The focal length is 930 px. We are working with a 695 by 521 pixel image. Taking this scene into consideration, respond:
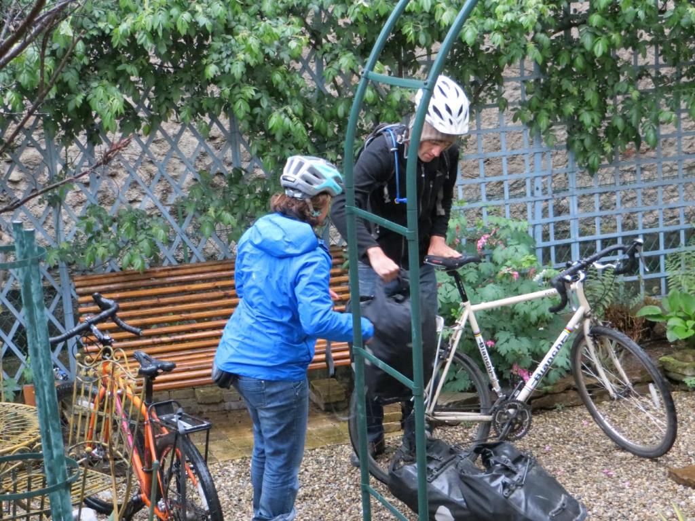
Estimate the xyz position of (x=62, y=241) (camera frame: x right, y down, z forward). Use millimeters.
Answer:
(-1663, -113, 5426)

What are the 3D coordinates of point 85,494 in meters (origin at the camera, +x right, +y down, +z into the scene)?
(-0.98, 0.87, 3.47)

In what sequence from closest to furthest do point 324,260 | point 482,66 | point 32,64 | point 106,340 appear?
point 324,260, point 106,340, point 32,64, point 482,66

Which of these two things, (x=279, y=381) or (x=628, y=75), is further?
(x=628, y=75)

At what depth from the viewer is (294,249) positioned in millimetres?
3320

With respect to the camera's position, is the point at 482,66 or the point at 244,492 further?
the point at 482,66

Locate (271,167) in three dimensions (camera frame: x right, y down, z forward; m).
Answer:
(-0.45, -0.55, 5.47)

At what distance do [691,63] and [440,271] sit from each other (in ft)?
7.86

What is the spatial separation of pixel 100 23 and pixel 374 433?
8.87ft

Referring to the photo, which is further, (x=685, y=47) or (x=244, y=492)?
(x=685, y=47)

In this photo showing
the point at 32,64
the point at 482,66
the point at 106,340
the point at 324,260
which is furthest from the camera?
the point at 482,66

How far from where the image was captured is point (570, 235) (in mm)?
6402

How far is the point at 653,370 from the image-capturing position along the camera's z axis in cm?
456

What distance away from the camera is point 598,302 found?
5430 millimetres

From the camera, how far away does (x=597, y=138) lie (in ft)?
20.0

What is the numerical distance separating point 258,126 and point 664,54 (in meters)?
2.72

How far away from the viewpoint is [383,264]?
3562mm

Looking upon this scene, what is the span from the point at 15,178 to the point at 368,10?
335 cm

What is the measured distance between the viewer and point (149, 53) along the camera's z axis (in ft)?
17.8

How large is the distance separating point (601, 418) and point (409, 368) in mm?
1576

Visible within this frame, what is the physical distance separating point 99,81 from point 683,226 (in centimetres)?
399

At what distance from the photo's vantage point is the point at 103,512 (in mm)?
4305

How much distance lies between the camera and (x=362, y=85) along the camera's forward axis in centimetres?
327
